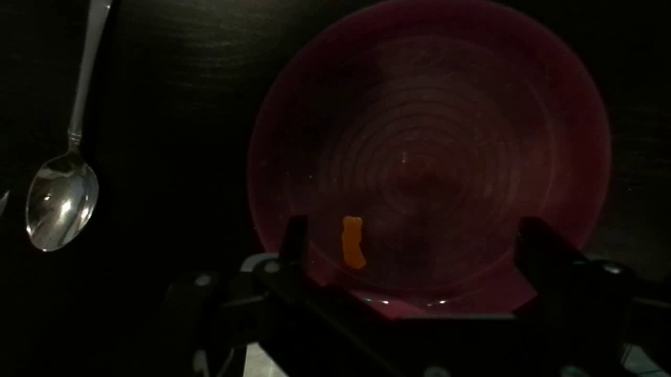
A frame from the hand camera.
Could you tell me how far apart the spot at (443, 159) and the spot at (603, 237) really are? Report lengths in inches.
The spot at (443, 159) and the spot at (603, 237) are 4.3 inches apart.
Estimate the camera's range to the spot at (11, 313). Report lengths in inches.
From where the picture was taken, the spot at (11, 313) is about 10.4 inches away.
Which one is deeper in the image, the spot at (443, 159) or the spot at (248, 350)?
Between the spot at (248, 350) and the spot at (443, 159), the greater distance from the camera belongs to the spot at (248, 350).
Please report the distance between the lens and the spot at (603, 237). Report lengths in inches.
Measured from the camera, the spot at (603, 237) is 9.1 inches away.
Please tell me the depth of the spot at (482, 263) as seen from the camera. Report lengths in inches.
The spot at (482, 263) sits 9.2 inches from the camera.
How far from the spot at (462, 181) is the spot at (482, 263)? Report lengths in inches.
The spot at (482, 263) and the spot at (462, 181) are 2.1 inches apart.
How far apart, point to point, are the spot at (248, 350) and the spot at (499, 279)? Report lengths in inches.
Measured in 3D, the distance from the spot at (248, 350) to the spot at (499, 279) is 6.8 inches.
